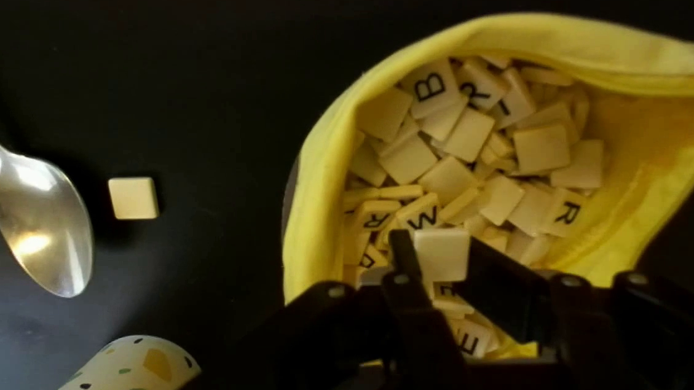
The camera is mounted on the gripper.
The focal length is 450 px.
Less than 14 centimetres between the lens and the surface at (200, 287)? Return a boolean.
false
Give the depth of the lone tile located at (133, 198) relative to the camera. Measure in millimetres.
around 202 millimetres
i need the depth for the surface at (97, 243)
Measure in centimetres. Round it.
around 21 centimetres
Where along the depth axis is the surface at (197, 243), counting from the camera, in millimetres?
around 212 millimetres
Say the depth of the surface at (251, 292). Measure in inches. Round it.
around 9 inches
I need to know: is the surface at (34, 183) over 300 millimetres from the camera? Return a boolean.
false
